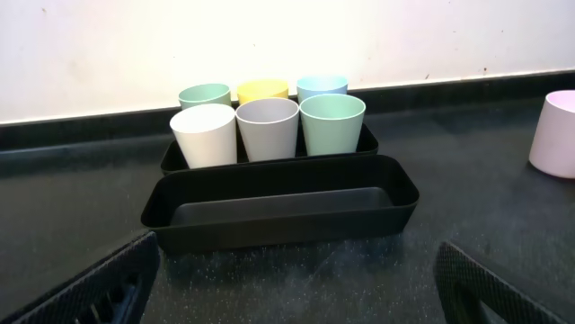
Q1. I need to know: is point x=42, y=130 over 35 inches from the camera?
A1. no

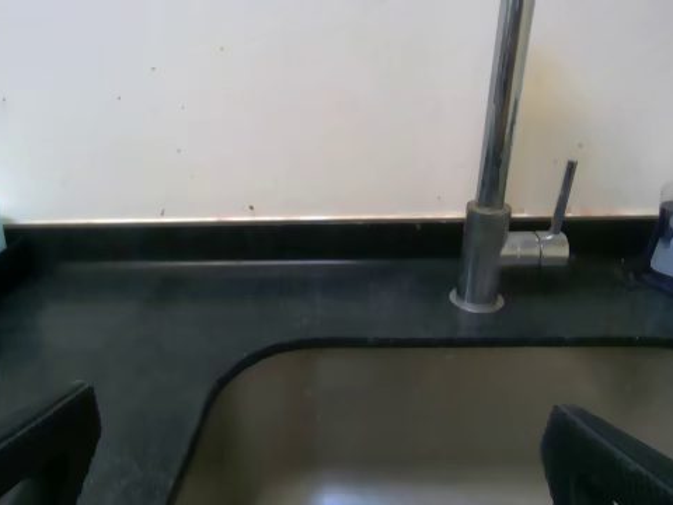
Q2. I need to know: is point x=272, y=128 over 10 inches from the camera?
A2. yes

